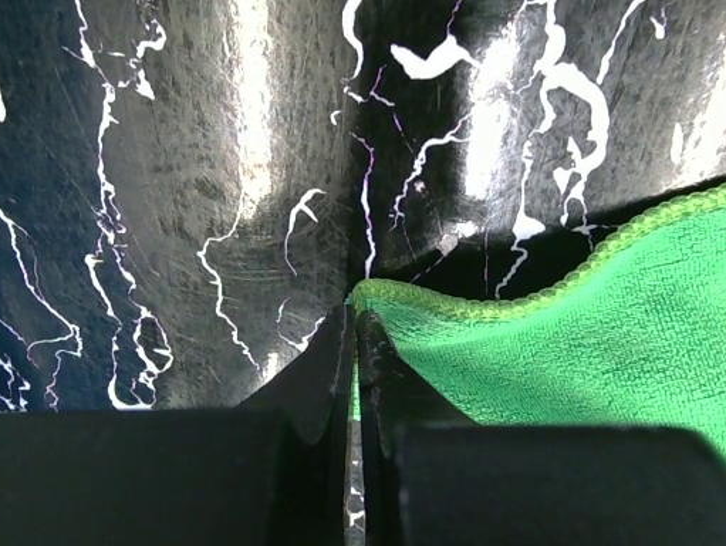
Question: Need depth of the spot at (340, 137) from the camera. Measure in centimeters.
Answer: 13.3 centimeters from the camera.

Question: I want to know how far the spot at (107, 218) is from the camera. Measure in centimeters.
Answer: The spot at (107, 218) sits about 14.9 centimeters away.

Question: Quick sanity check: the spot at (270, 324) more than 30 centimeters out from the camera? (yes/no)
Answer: No.

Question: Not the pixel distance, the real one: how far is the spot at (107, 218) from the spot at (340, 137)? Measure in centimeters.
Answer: ~6.8 centimeters

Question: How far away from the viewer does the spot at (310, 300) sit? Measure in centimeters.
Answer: It's roughly 16.1 centimeters from the lens.

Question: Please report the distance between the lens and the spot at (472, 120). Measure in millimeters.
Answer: 128 millimeters or so.

